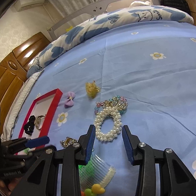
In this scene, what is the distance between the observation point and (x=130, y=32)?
455 millimetres

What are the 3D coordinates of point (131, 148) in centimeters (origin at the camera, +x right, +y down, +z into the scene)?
(3.0, 4.6, 7.2)

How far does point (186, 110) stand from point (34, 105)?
0.561 m

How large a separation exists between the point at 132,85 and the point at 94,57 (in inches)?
10.12

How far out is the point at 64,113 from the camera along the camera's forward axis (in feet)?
0.829

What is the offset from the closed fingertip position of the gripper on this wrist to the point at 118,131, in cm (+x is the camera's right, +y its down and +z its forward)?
(1.9, 1.1, 1.8)

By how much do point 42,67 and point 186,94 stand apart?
1.113 m

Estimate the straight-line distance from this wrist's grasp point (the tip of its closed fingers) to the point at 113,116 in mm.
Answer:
41

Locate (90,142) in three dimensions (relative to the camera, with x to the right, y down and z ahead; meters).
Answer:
(-0.009, 0.047, 0.091)

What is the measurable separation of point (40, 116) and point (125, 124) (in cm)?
29.8

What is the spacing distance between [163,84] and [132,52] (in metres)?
0.184

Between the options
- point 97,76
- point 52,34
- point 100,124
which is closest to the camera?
point 100,124

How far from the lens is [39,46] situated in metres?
1.165

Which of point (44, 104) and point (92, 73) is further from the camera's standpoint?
point (44, 104)

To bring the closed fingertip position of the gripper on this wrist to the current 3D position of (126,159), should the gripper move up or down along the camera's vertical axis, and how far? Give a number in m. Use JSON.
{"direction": "down", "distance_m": 0.049}

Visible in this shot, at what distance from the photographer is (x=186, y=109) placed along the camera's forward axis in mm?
107

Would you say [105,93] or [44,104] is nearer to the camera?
[105,93]

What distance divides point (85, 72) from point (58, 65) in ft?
1.305

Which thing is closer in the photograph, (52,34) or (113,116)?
(113,116)

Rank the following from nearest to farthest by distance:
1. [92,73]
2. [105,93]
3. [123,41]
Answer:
[105,93] < [92,73] < [123,41]

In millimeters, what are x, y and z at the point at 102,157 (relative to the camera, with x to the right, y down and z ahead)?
(5, 98, 130)

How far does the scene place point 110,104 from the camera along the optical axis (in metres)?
0.187

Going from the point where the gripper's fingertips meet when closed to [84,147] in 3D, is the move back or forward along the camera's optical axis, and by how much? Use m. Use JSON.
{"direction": "back", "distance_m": 0.049}

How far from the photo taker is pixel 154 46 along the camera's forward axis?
0.860 ft

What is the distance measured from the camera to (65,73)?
1.424ft

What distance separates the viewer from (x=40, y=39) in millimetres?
1188

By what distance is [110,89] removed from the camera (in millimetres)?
225
